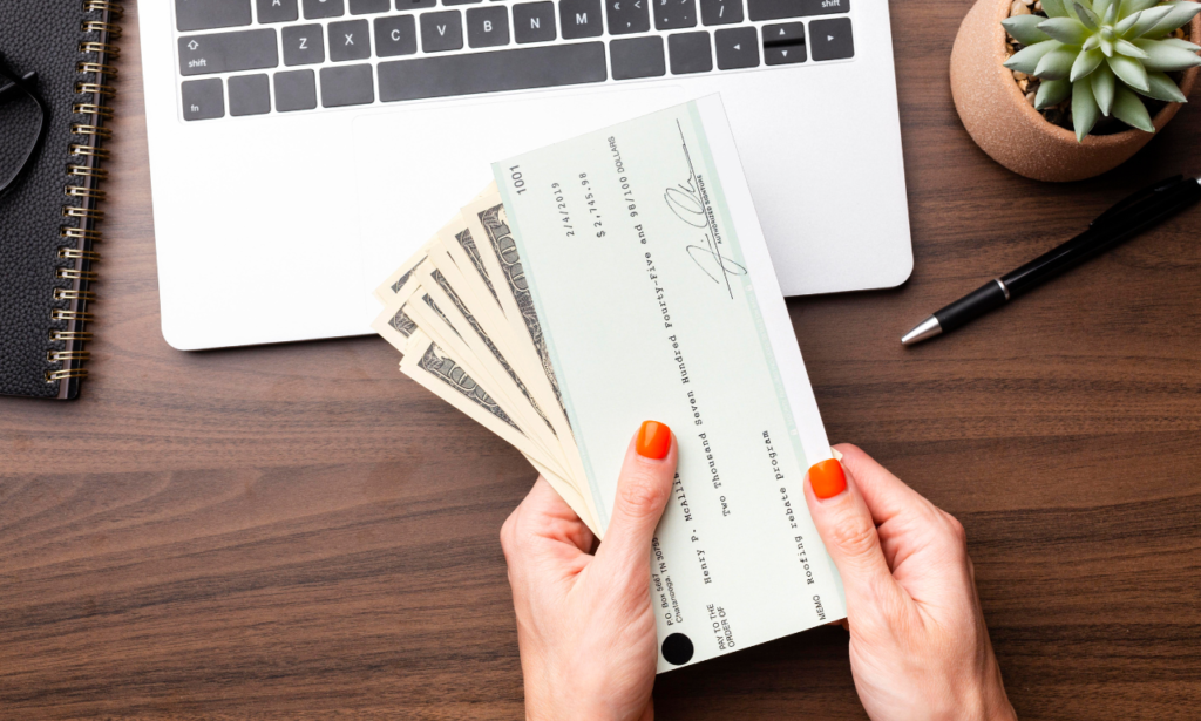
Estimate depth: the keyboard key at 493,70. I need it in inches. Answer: 12.4 inches.
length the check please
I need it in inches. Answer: 7.1 inches.
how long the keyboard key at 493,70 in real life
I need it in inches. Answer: 3.3 inches.
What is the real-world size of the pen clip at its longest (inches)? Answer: 1.6 inches.
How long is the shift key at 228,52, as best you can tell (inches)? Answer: 1.4 inches.
